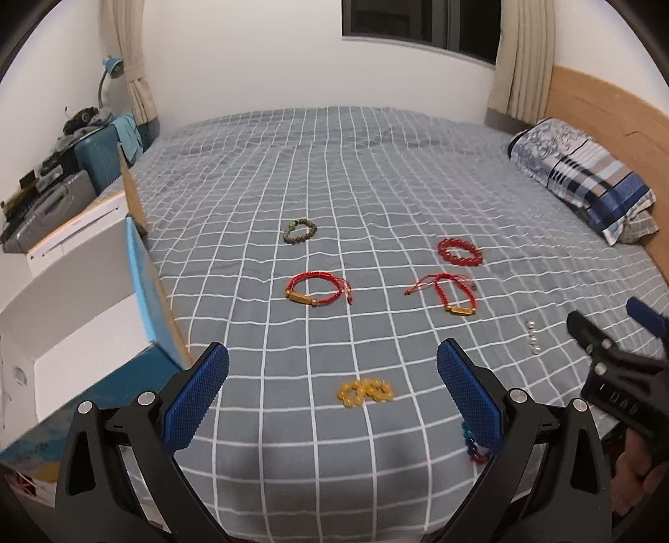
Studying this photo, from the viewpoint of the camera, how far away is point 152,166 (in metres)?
0.758

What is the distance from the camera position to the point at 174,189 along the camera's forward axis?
614mm

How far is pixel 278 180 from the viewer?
1.997ft

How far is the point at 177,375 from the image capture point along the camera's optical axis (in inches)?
2.99

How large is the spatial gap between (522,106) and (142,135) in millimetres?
1923

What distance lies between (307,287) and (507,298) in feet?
0.978

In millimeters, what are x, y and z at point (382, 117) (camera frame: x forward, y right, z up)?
(927, 210, 662)

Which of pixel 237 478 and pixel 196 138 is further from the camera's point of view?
pixel 196 138

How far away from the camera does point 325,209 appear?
0.486 meters

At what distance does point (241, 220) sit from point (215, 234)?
5.9 centimetres

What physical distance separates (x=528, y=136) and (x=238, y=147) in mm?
1175

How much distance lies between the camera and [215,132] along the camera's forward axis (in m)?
0.891

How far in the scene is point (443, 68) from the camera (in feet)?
2.823

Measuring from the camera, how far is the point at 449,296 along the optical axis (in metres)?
0.328

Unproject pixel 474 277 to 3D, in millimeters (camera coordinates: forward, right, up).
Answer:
(354, 217, -5)

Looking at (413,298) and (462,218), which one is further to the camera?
(462,218)

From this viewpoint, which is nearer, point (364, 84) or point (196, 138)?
point (196, 138)

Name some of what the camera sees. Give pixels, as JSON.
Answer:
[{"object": "open white-lined blue cardboard box", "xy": [80, 317]}]
